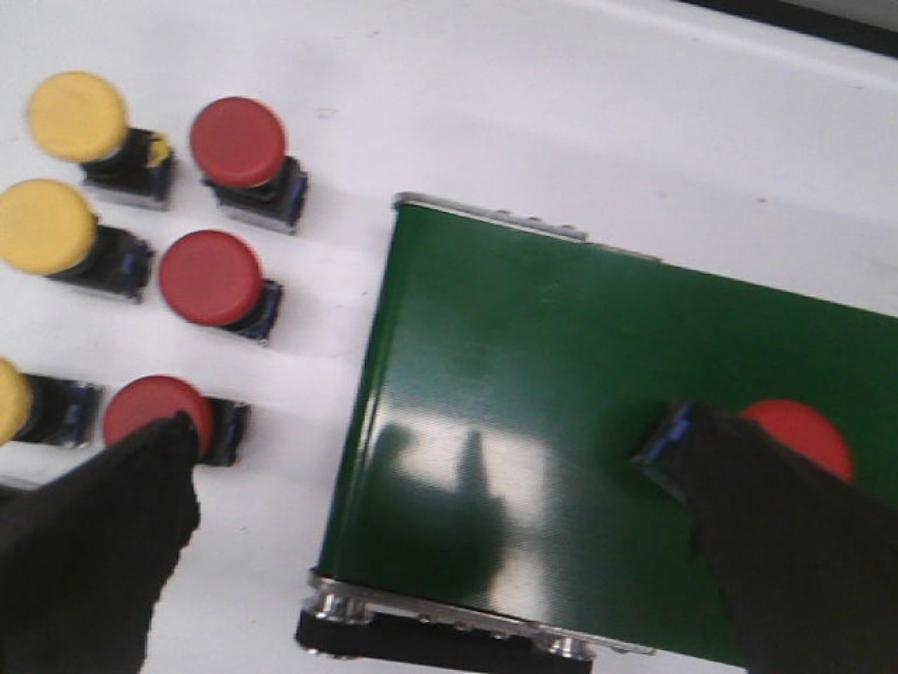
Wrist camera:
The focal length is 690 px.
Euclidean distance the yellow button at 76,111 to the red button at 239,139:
6.3 cm.
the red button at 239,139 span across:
3.6 cm.
